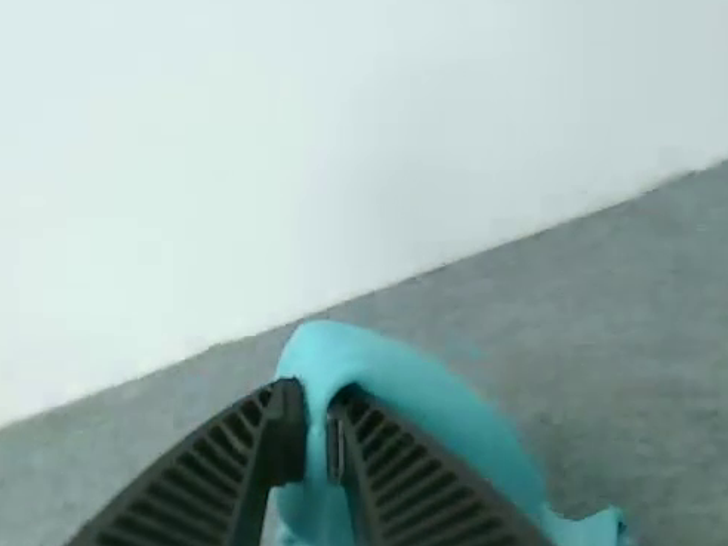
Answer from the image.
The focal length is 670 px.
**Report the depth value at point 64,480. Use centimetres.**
Relative to the camera, point 64,480 sits at a depth of 51.7 cm.

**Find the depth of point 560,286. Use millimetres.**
From the lens, point 560,286 is about 534 mm away.

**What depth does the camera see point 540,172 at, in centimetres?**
The camera sees point 540,172 at a depth of 54.0 cm.

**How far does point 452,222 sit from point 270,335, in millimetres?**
Taking depth into account, point 270,335 and point 452,222 are 181 mm apart.

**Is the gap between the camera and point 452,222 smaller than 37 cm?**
no

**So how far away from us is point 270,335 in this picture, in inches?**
The camera sees point 270,335 at a depth of 22.5 in.

